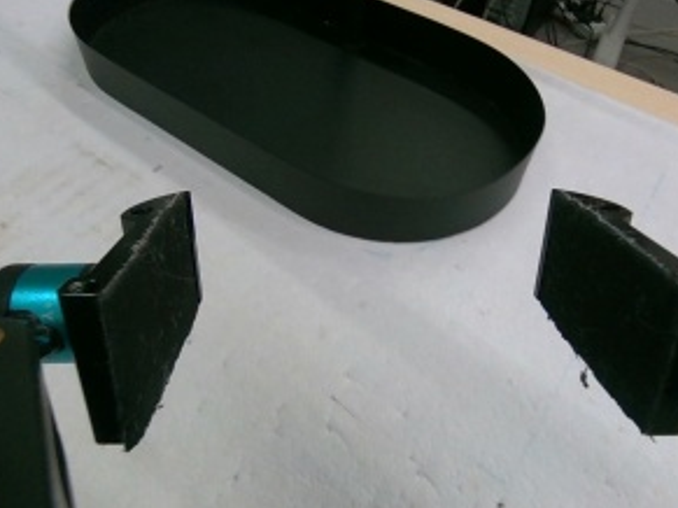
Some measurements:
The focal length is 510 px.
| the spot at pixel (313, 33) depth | 34.5 cm |
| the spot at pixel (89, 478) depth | 16.2 cm |
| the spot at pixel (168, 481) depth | 16.4 cm |
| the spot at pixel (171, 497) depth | 16.1 cm |
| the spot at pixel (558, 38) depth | 164.8 cm |
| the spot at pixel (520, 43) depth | 39.2 cm |
